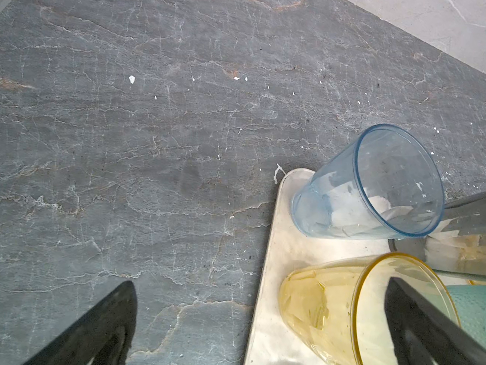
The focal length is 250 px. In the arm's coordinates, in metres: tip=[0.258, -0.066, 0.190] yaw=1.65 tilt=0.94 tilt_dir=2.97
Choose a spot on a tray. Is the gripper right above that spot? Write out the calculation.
Tray: at (276, 351)
Going straight down, the gripper lands at: (202, 286)
Offset right in the image ≈ 0.076 m
Offset up in the image ≈ -0.055 m
Image right, in the arm's axes = (cos(yaw), sin(yaw)) = (cos(1.65), sin(1.65)) = (-0.079, 0.997)
Image up, in the arm's axes = (-sin(yaw), cos(yaw)) = (-0.997, -0.079)
Move = offset right × image right + offset up × image up = 0.076 × (-0.079, 0.997) + (-0.055) × (-0.997, -0.079) = (0.049, 0.080) m
Goal = tip + move = (0.258, -0.066) + (0.049, 0.080) = (0.307, 0.014) m
Distance to move = √(0.049² + 0.080²) = 0.094 m
Lined up (within 0.02 m)? 0.094 ≥ 0.02, so no
